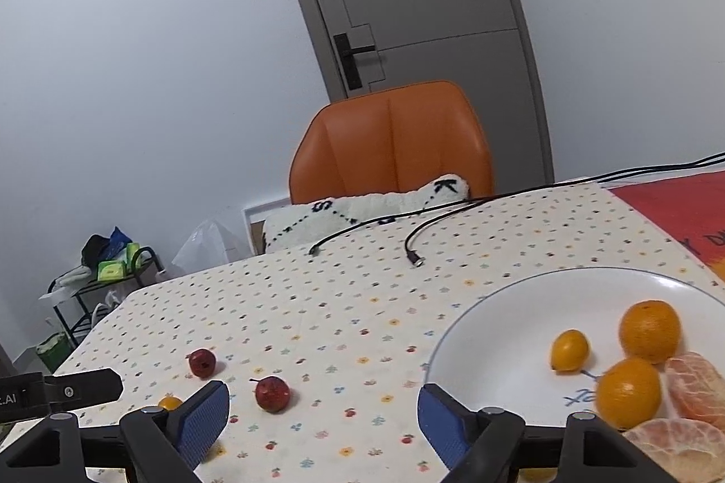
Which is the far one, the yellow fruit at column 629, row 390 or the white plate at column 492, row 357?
The white plate
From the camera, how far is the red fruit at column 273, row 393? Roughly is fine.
0.28 m
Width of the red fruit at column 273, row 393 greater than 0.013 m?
Yes
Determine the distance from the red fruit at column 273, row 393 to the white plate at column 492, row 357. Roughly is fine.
0.15 m
